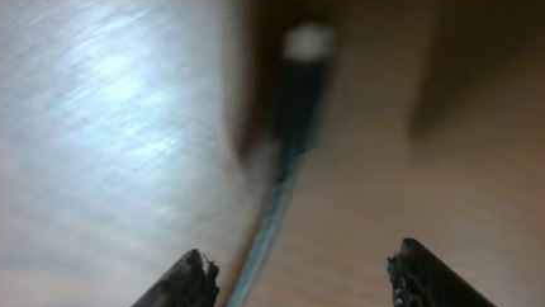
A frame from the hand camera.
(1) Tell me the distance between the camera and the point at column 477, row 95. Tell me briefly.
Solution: Approximately 106 millimeters.
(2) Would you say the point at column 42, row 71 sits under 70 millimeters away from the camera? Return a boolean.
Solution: false
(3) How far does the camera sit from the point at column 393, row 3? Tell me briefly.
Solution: 92 millimeters from the camera.
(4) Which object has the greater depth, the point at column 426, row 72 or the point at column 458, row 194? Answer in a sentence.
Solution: The point at column 458, row 194 is farther.
